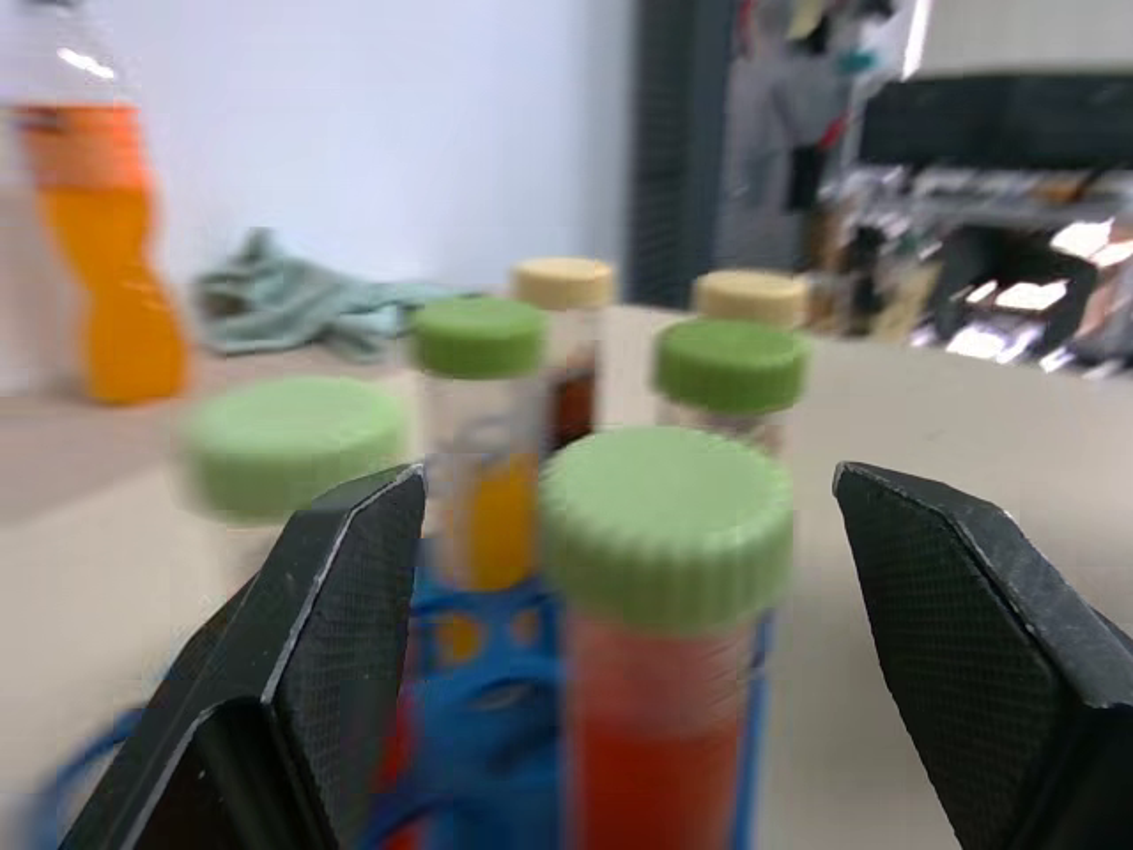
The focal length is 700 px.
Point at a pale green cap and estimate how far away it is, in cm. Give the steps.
Location: (666, 521)
Edge pixels: (542, 530), (792, 530)
Size in the image = 792 - 542 = 250 px
True size ~ 3.1 cm
Distance = focal length * true size / size in the image = 700 * 3.1 / 250 = 8.7 cm
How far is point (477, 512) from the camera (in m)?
0.19
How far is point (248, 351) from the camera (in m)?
0.54
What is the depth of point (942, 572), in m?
0.07
